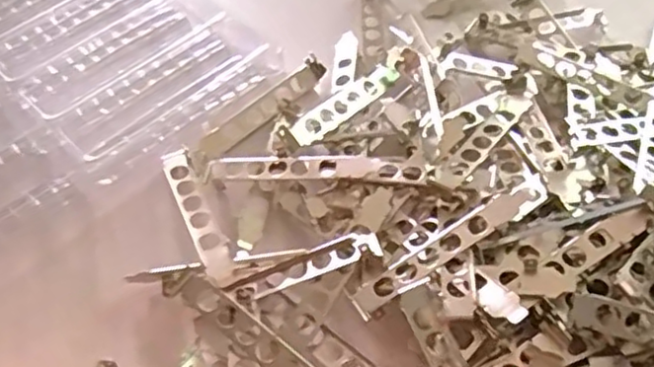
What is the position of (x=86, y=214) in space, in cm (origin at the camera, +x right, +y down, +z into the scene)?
(-16.1, 2.1, 44.8)

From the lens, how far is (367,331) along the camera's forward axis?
388 mm

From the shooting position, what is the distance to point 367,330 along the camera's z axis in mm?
388

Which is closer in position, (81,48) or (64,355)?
(64,355)

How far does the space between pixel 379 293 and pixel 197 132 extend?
0.186m

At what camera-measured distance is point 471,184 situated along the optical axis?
0.413 metres

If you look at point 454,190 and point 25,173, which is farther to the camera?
point 25,173

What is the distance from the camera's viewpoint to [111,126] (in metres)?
0.494

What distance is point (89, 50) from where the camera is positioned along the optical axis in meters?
0.537

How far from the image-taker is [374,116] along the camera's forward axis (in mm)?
480

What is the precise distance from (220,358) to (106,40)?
29.6 centimetres

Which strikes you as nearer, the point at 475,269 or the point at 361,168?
the point at 475,269

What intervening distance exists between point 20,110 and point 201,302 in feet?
0.742

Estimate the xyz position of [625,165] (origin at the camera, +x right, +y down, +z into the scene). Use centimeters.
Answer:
(18.9, -1.2, 42.3)

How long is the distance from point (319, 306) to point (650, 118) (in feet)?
0.818

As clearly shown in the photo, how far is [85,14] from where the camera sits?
0.567 m

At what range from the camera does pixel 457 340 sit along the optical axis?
36.6cm

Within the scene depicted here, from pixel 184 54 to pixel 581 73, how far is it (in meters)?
0.300

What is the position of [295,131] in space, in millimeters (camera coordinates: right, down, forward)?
(-21, -35, 455)

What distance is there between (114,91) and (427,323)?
0.982 feet

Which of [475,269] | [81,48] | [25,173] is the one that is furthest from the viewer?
[81,48]

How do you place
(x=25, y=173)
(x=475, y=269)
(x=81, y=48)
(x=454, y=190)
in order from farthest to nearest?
(x=81, y=48) > (x=25, y=173) > (x=454, y=190) > (x=475, y=269)

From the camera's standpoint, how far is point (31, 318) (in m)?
0.404
